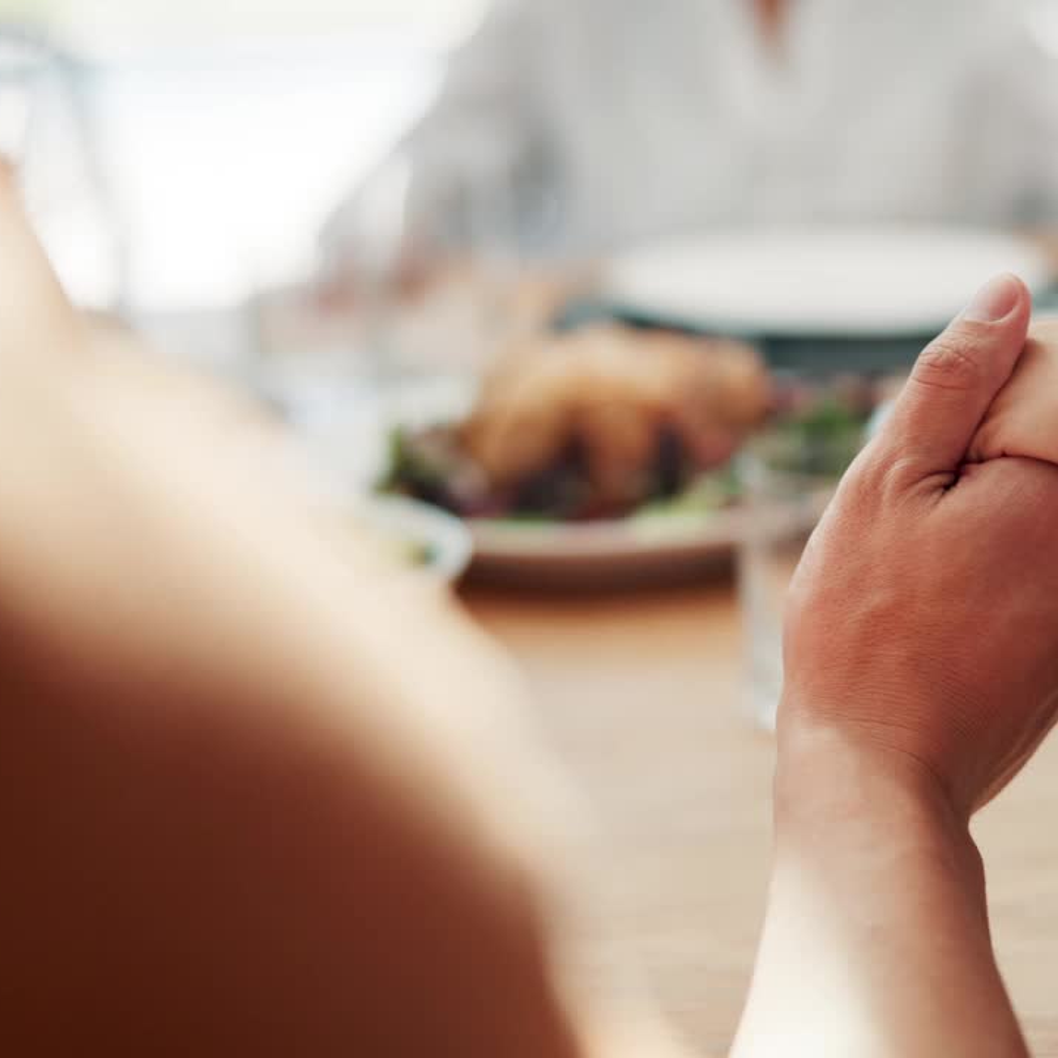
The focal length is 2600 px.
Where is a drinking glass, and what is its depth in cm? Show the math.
Position in the image: (779, 535)
Endpoints: (754, 716), (813, 388)
Apparent size = √((813 - 754)² + (716 - 388)²) = 333 px
True size ≈ 12.4 cm
Depth = focal length × true size / apparent size = 2600 × 12.4 / 333 = 96.8 cm
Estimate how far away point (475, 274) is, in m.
1.53
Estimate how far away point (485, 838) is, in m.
0.59
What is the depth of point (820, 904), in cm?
72.2
